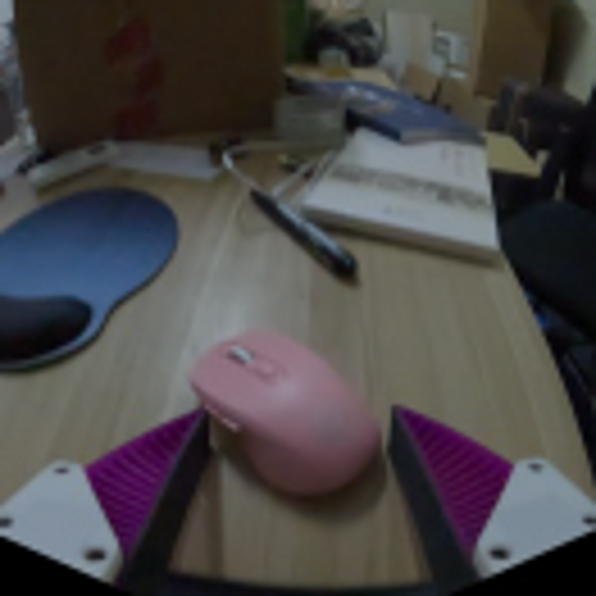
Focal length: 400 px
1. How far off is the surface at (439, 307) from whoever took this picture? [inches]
Roughly 10.9 in.
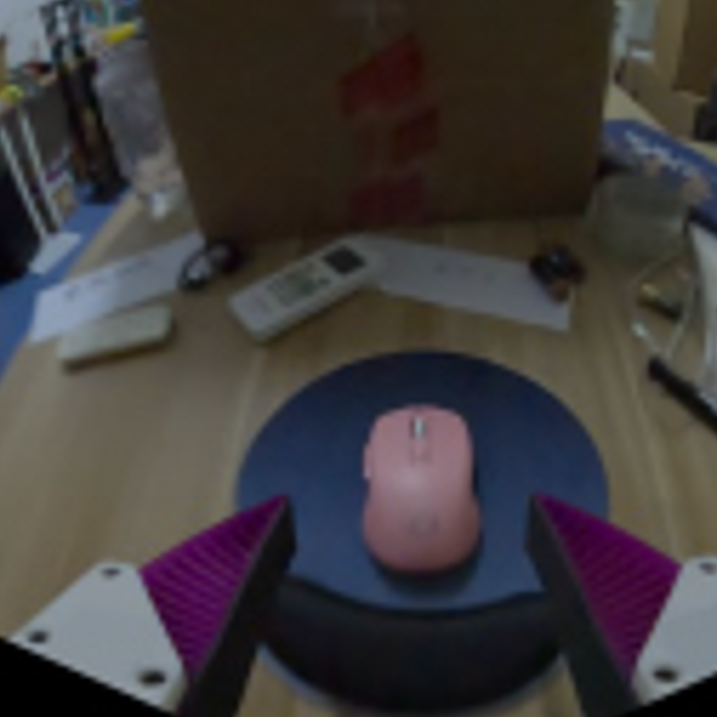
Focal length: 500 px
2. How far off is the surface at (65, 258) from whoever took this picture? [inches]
Roughly 76.3 in.
